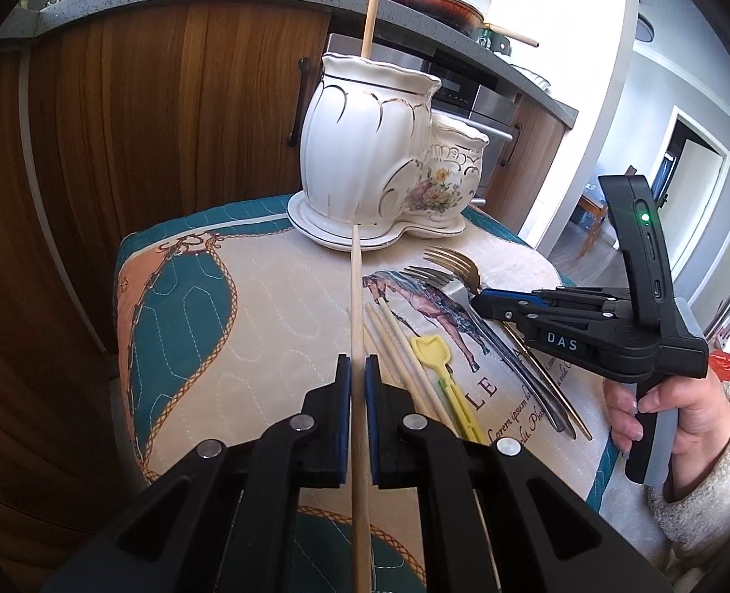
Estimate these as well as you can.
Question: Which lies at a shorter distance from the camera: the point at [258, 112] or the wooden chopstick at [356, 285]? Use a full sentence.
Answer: Checking the point at [258, 112] against the wooden chopstick at [356, 285], the one with less depth is the wooden chopstick at [356, 285].

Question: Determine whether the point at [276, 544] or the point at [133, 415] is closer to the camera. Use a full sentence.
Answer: For the point at [276, 544] versus the point at [133, 415], closer to the camera is the point at [276, 544].

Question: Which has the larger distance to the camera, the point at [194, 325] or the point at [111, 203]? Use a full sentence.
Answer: When the point at [194, 325] and the point at [111, 203] are compared by camera distance, the farther is the point at [111, 203].

